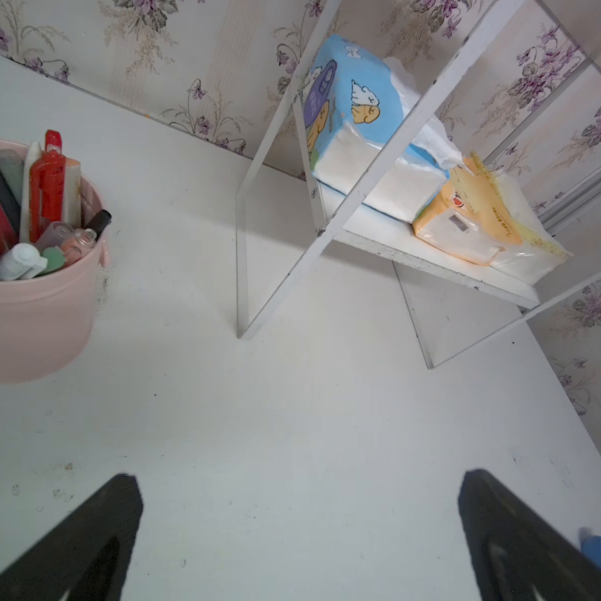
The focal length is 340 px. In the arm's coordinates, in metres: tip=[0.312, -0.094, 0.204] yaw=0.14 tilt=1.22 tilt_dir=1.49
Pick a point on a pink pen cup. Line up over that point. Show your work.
Pink pen cup: at (7, 332)
Where the gripper would land: (155, 549)
Error right in the picture ≈ -0.116 m
Error up in the picture ≈ 0.082 m
Picture right, in the arm's axes = (cos(yaw), sin(yaw)) = (cos(0.14), sin(0.14)) = (0.990, 0.140)
Picture up, in the arm's axes = (-sin(yaw), cos(yaw)) = (-0.140, 0.990)
Move = error right × picture right + error up × picture up = -0.116 × (0.990, 0.140) + 0.082 × (-0.140, 0.990) = (-0.126, 0.065) m
Goal = tip + move = (0.312, -0.094) + (-0.126, 0.065) = (0.186, -0.029) m
Distance to move = √((-0.126)² + 0.065²) = 0.142 m
Lined up to begin with (within 0.02 m)? 0.142 ≥ 0.02, so no
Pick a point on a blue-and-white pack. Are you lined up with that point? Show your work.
Blue-and-white pack: at (357, 98)
Where the gripper would land: (155, 549)
Error right in the picture ≈ 0.029 m
Error up in the picture ≈ 0.228 m
Picture right, in the arm's axes = (cos(yaw), sin(yaw)) = (cos(0.14), sin(0.14)) = (0.990, 0.140)
Picture up, in the arm's axes = (-sin(yaw), cos(yaw)) = (-0.140, 0.990)
Move = error right × picture right + error up × picture up = 0.029 × (0.990, 0.140) + 0.228 × (-0.140, 0.990) = (-0.003, 0.230) m
Goal = tip + move = (0.312, -0.094) + (-0.003, 0.230) = (0.309, 0.136) m
Distance to move = √((-0.003)² + 0.230²) = 0.230 m
Lined up (within 0.02 m)? 0.230 ≥ 0.02, so no
